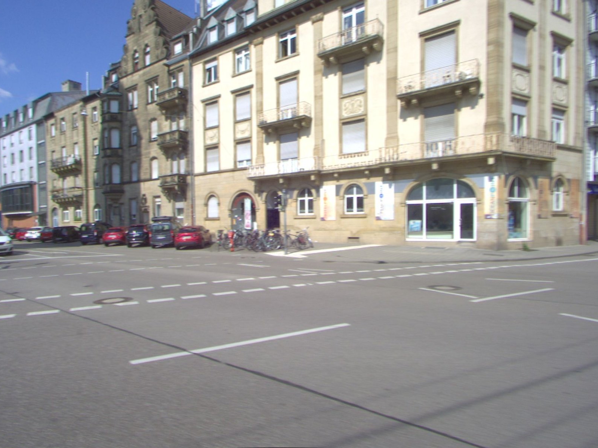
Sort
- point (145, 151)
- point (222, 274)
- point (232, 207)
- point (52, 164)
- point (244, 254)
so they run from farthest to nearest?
point (52, 164)
point (145, 151)
point (232, 207)
point (244, 254)
point (222, 274)

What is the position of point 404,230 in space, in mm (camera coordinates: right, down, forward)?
(6038, 382, 21597)

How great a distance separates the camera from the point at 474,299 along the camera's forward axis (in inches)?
297

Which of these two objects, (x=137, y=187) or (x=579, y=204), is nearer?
(x=579, y=204)

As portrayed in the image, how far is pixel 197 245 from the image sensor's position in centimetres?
2349

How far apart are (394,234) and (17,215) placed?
60.9m

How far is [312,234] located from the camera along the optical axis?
25.0m

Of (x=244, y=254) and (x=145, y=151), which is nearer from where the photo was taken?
(x=244, y=254)

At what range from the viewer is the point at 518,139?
1894 cm

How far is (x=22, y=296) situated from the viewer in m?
8.01

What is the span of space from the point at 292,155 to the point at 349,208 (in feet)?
20.0

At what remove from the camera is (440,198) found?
20711mm

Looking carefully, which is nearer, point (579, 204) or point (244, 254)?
point (244, 254)

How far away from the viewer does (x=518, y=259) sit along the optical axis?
16573 millimetres

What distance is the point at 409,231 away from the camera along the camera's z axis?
84.1 feet

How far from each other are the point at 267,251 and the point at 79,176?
113 feet

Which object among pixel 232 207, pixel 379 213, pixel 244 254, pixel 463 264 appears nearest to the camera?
pixel 463 264

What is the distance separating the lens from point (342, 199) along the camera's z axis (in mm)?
23746

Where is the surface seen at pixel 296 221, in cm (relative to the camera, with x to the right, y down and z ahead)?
(-16, -15, 2571)

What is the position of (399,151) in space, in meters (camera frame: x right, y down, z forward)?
(5.68, -3.96, 21.39)

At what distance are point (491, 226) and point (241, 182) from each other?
17388 mm

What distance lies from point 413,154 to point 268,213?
11372 millimetres

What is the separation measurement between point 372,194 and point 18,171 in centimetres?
6676
